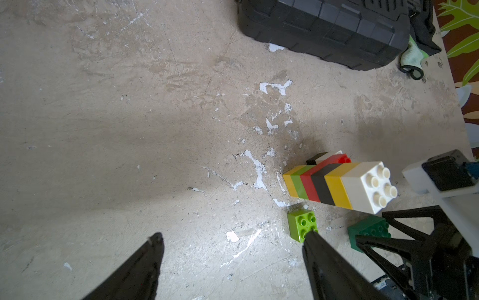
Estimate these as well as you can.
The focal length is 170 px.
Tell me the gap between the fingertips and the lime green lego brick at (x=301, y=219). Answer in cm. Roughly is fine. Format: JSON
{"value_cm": 16}
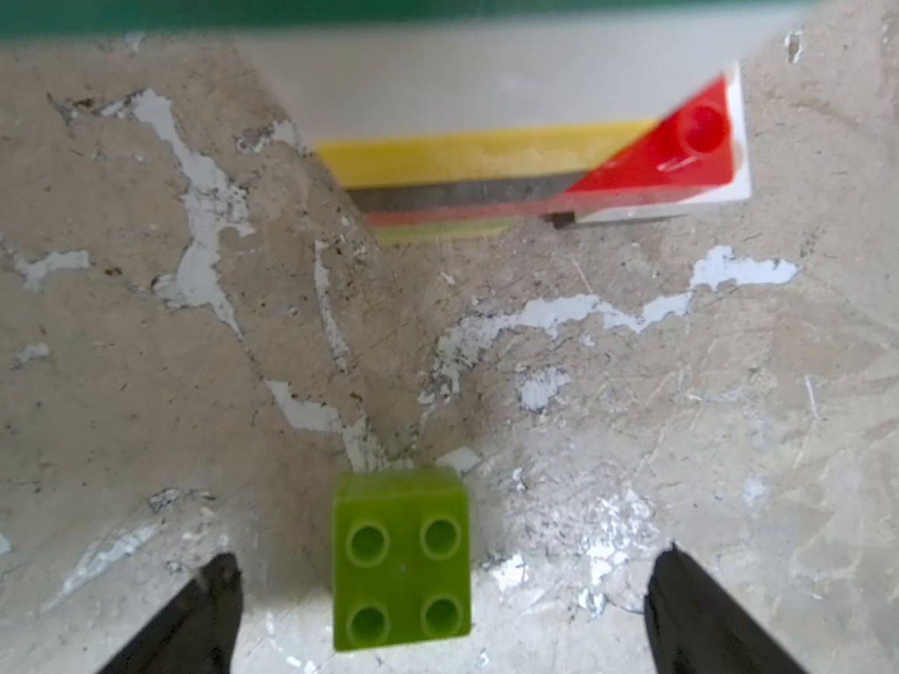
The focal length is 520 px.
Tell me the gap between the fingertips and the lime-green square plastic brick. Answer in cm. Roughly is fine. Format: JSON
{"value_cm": 3}
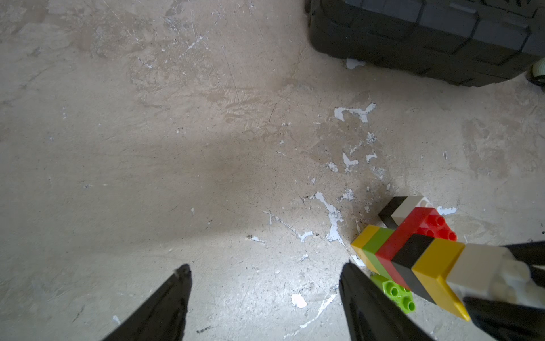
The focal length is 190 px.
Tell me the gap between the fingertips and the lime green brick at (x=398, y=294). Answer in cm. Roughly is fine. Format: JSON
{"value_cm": 17}
